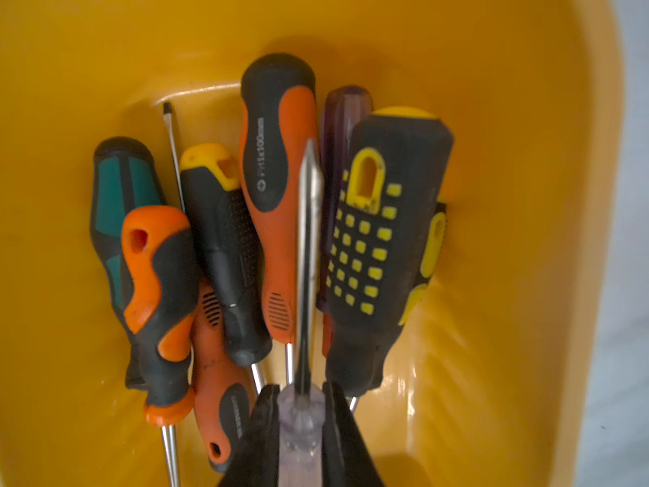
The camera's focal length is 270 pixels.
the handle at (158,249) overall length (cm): 8.5
